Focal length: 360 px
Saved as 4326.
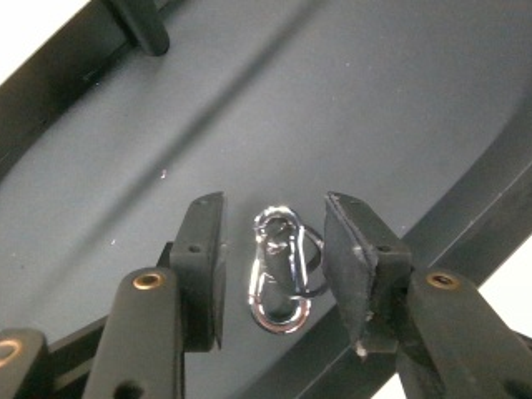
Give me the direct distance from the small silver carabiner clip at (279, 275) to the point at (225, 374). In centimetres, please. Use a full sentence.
The actual distance between the small silver carabiner clip at (279, 275) and the point at (225, 374) is close to 4.5 centimeters.
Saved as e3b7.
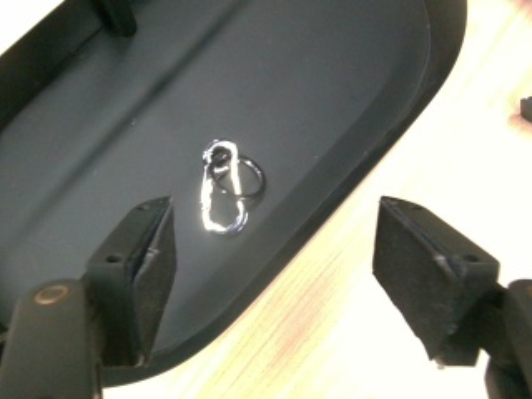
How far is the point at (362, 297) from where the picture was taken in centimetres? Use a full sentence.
The distance between the lens and the point at (362, 297) is 19.2 centimeters.
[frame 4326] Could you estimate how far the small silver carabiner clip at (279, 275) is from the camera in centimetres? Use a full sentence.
The small silver carabiner clip at (279, 275) appears at a camera distance of 14.4 centimeters.
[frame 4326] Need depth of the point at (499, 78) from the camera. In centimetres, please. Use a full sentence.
Relative to the camera, the point at (499, 78) sits at a depth of 15.3 centimeters.
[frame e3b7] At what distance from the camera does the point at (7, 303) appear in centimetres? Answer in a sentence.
The distance from the camera to the point at (7, 303) comes out to 16.5 centimeters.
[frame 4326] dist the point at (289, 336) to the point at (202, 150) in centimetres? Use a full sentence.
The distance of the point at (289, 336) from the point at (202, 150) is about 8.2 centimeters.
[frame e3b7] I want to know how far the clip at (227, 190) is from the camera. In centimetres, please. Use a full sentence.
In camera coordinates, the clip at (227, 190) has a depth of 18.7 centimeters.
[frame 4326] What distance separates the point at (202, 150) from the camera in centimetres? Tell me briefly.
The depth of the point at (202, 150) is 14.3 centimeters.
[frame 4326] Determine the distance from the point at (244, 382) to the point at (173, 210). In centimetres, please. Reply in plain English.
Straight-line distance, the point at (244, 382) to the point at (173, 210): 7.4 centimeters.
